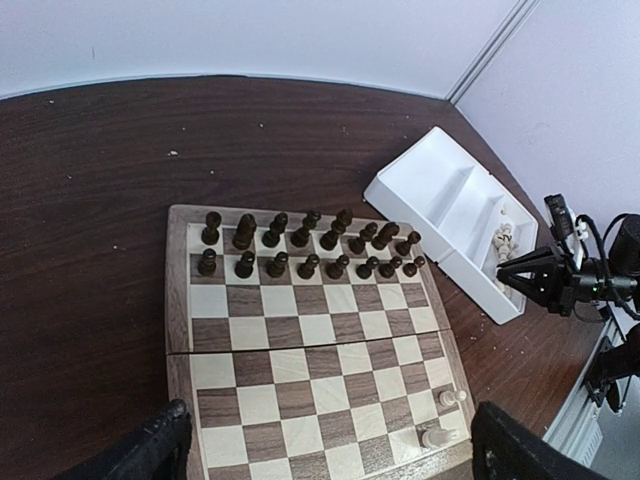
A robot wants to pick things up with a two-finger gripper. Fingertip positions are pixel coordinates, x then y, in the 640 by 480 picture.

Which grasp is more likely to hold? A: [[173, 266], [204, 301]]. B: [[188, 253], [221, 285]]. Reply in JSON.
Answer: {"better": "B", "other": "misses"}

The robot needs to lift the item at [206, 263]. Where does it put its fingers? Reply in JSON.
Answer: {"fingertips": [[199, 248], [214, 285]]}

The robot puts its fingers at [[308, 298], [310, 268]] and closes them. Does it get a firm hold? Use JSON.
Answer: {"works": false, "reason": "misses"}

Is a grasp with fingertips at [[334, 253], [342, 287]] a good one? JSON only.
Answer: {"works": true}

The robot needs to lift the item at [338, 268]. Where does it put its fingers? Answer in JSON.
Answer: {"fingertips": [[333, 255], [340, 284]]}

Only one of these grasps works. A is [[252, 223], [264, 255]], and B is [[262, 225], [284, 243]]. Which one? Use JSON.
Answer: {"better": "B", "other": "slips"}

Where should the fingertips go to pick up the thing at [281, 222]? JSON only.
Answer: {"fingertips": [[268, 222], [279, 249]]}

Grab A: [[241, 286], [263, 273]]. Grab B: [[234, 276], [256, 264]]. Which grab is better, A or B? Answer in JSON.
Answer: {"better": "B", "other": "slips"}

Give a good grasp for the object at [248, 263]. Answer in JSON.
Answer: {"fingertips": [[221, 262], [265, 273]]}

